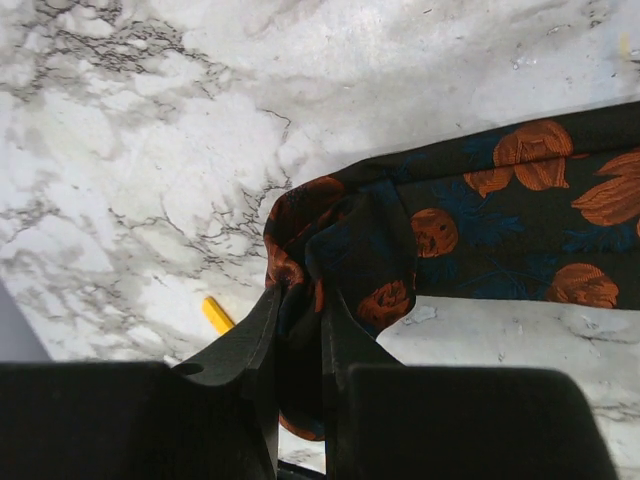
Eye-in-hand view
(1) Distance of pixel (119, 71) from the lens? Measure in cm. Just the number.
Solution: 19.8
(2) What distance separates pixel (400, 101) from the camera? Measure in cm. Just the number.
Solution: 14.3
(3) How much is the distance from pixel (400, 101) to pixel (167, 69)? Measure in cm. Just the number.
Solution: 11.4
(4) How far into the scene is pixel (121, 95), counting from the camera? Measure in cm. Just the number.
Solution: 20.6
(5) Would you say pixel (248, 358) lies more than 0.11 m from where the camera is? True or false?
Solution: False.
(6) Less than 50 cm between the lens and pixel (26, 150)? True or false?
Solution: True.
